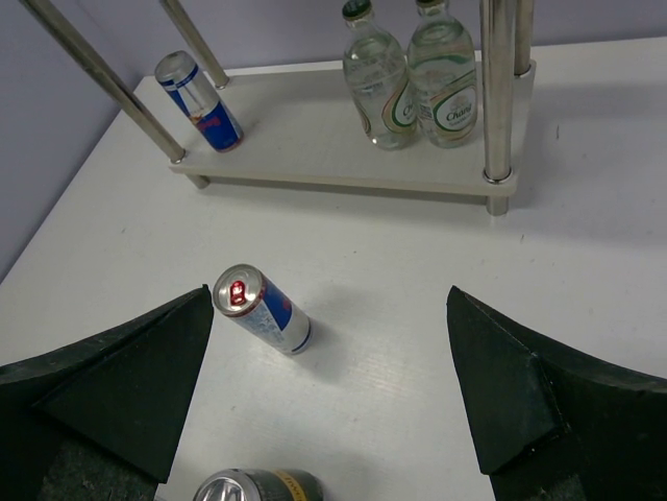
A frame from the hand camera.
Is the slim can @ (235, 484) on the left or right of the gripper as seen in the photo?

left

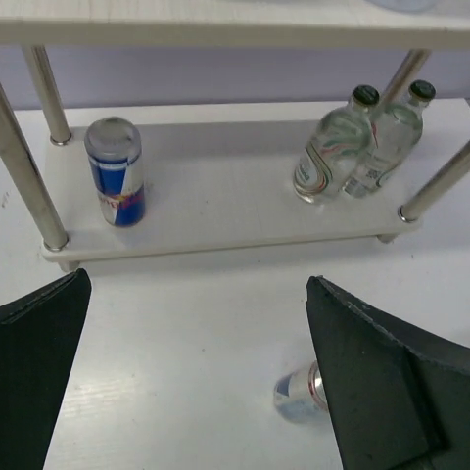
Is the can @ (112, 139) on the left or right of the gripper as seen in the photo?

left

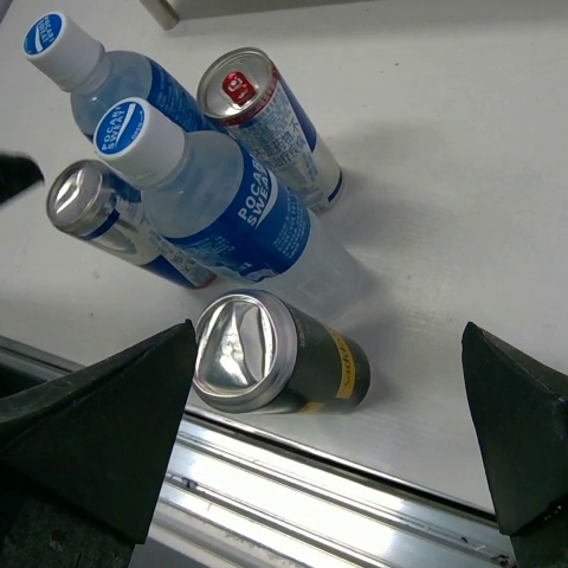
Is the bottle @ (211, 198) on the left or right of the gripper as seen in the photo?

left

